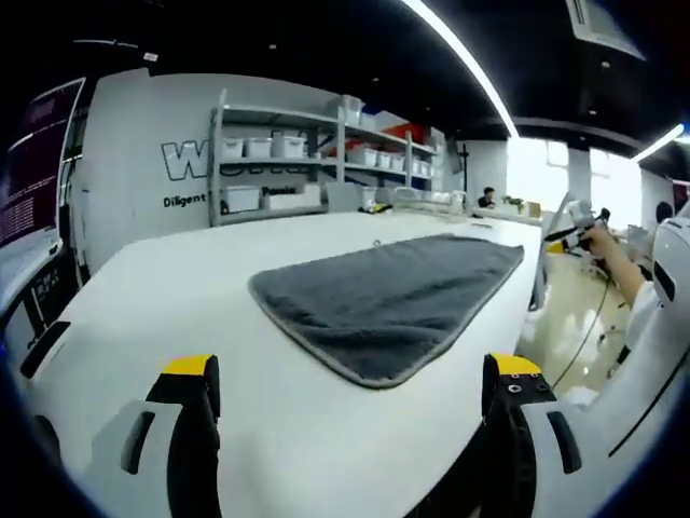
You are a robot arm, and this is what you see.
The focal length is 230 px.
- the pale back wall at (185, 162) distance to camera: 194.9 cm
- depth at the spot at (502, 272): 39.3 cm
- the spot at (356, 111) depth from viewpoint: 277.5 cm
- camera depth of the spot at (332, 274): 39.9 cm
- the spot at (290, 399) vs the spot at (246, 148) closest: The spot at (290, 399)
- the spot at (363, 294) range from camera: 32.3 cm
